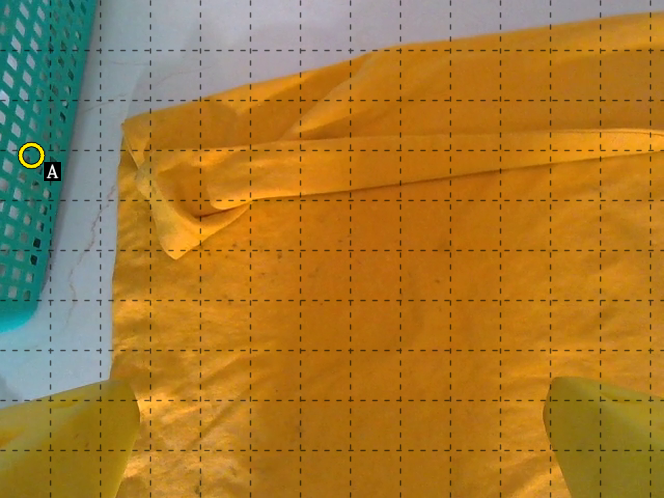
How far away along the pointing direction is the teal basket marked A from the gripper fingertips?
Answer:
Approx. 0.163 meters.
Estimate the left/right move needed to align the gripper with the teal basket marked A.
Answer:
Left: 0.177 meters.
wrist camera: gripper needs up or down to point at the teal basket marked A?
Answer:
Up.
